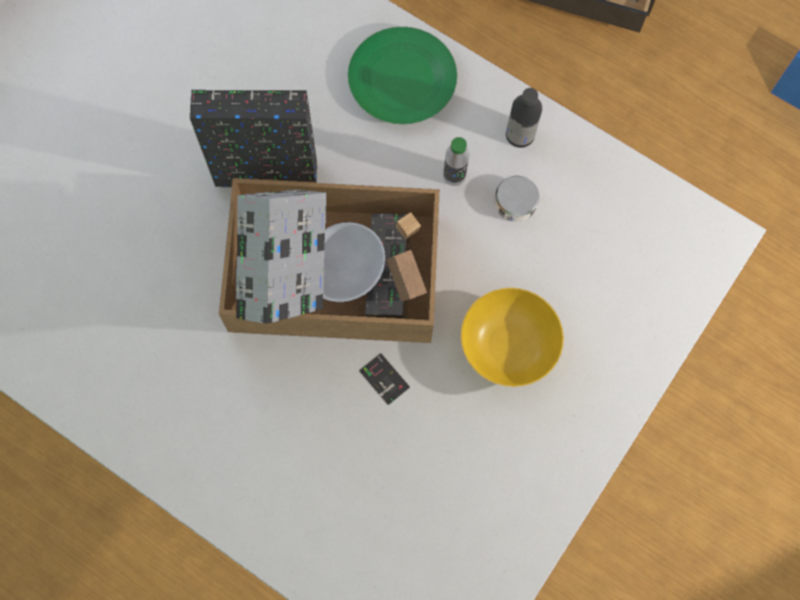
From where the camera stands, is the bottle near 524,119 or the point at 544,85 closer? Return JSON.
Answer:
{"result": "bottle near 524,119"}
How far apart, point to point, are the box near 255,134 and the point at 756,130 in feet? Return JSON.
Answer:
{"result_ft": 6.1}
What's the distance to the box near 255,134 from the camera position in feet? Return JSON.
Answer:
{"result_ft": 6.3}
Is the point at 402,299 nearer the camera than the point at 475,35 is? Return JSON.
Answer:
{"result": true}
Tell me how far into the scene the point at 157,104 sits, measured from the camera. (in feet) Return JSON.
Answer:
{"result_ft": 7.2}
